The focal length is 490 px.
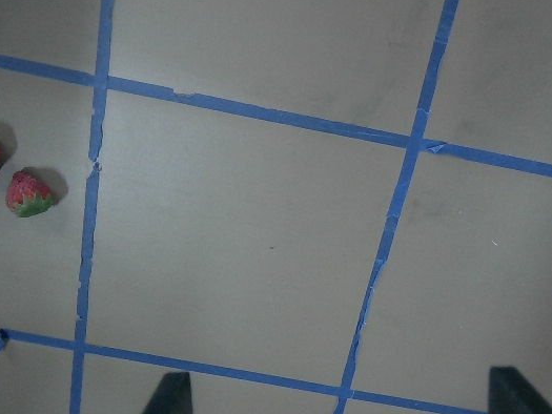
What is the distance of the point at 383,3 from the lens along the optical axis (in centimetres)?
34.5

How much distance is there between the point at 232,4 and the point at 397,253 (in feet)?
0.762

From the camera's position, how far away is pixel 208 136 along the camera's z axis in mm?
381

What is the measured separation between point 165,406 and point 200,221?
0.282 m

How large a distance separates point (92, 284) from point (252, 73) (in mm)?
225

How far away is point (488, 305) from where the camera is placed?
412mm

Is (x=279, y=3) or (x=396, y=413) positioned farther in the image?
(x=396, y=413)

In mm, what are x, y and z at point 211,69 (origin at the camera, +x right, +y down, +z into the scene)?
(-48, -102, 366)

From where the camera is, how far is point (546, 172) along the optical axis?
37.4cm

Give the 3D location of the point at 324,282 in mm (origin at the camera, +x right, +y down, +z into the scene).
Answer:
(41, 64, 414)

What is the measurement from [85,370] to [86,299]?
0.072m

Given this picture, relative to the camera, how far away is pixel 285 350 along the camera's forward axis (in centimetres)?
43.5

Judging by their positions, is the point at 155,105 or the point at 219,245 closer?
the point at 155,105

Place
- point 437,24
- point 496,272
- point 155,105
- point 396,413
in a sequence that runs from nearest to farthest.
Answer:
1. point 437,24
2. point 155,105
3. point 496,272
4. point 396,413

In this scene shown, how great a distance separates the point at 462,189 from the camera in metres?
0.383

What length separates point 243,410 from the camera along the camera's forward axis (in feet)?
1.500

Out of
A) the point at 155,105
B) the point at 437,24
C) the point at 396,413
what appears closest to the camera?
the point at 437,24

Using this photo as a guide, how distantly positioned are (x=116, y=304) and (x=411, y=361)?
26.5 centimetres

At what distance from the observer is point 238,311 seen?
42.6 cm

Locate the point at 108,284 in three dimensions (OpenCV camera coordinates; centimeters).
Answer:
(-14.3, 6.6, 42.5)

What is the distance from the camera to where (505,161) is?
37.4cm

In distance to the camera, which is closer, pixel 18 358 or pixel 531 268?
pixel 531 268

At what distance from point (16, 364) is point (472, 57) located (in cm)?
46.8
